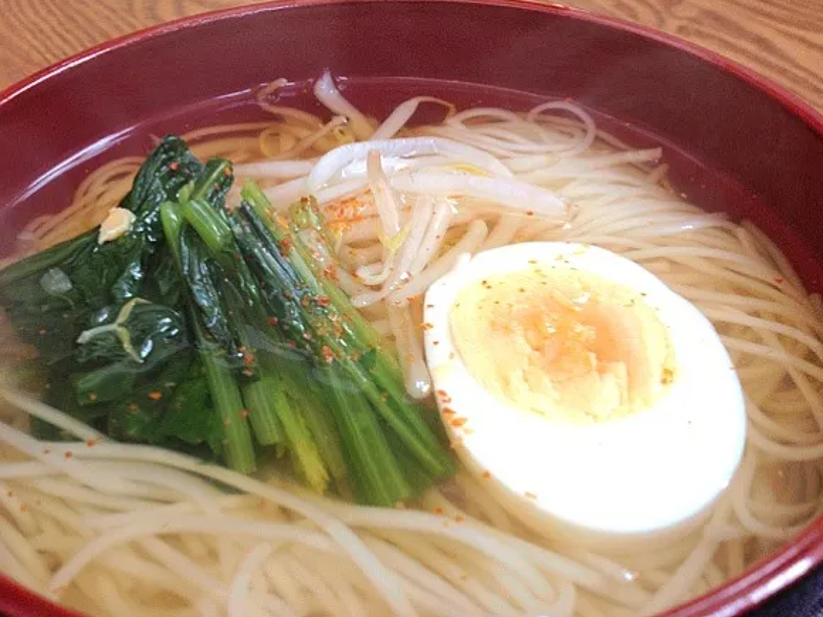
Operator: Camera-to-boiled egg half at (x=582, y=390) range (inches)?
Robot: Maybe 7 in.
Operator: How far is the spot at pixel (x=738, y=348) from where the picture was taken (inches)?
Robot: Roughly 8 in.
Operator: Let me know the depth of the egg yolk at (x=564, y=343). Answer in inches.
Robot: Approximately 8 in.
